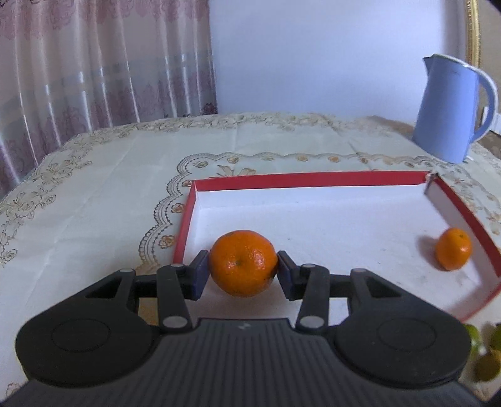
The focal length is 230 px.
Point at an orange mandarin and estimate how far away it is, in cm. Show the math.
Pixel: (242, 263)
Endpoints: (243, 230), (243, 297)
Span in the image = 297 - 230 = 67 px
Actual span ~ 4.1 cm
Distance from the camera = focal length * actual span / span in the image = 230 * 4.1 / 67 = 14.1 cm
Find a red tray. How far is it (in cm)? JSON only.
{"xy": [307, 179], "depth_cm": 24.3}
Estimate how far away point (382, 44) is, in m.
0.719
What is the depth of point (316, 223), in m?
0.225
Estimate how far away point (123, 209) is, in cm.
25.5
